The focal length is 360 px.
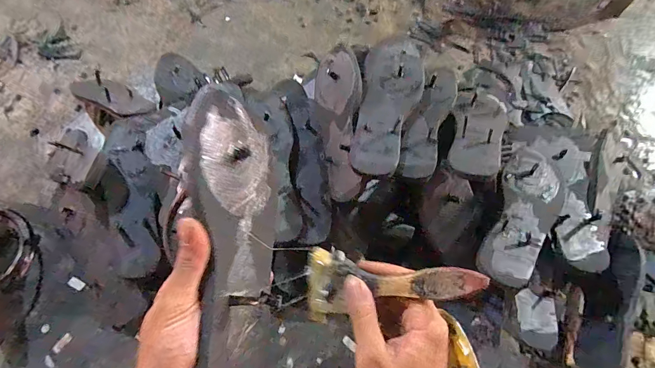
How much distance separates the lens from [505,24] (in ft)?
2.981

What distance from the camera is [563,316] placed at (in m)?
0.559

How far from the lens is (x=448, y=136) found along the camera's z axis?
1.670 ft

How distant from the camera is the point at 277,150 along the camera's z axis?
51.8cm

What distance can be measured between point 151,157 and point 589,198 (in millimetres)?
669

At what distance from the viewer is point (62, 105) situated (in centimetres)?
69.9

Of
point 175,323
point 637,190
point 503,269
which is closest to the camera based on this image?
point 175,323

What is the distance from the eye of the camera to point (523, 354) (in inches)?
20.99

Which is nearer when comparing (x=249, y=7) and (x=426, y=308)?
(x=426, y=308)

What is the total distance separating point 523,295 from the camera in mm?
497

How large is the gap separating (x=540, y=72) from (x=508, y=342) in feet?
2.058

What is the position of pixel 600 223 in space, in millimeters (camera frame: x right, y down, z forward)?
(397, 57, 519)

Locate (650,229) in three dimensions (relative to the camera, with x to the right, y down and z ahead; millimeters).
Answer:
(585, 82, 644)

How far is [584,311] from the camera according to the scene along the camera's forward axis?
54.2cm

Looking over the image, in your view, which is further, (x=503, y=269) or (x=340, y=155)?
(x=340, y=155)

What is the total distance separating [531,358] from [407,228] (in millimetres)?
273

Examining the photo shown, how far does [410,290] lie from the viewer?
0.920ft

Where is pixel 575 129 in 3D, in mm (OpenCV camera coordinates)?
(521, -115, 749)

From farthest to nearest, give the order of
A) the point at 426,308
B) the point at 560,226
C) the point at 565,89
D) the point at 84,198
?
the point at 565,89 > the point at 84,198 > the point at 560,226 > the point at 426,308

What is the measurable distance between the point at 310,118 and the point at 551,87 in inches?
23.66

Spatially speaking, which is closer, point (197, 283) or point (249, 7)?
point (197, 283)

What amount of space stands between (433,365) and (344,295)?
0.085 metres

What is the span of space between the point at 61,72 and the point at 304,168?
0.597m
